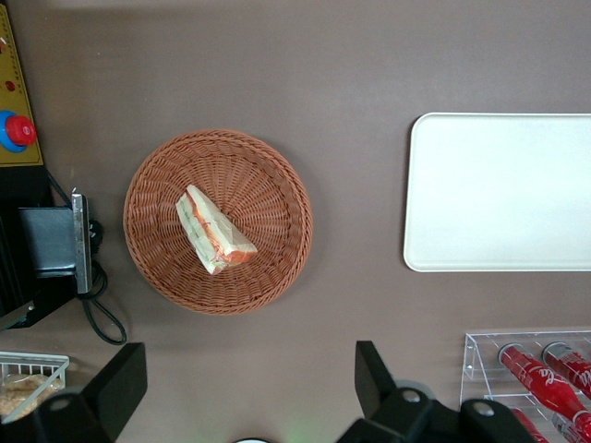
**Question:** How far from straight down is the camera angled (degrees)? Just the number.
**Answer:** 11

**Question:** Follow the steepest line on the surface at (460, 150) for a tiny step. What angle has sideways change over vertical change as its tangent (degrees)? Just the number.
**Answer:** 90

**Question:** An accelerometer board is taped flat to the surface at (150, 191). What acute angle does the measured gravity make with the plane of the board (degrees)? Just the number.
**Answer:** 34

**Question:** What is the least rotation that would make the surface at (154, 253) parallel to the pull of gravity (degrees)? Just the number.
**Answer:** 29

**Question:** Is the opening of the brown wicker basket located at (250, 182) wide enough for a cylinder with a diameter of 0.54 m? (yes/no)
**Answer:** No.

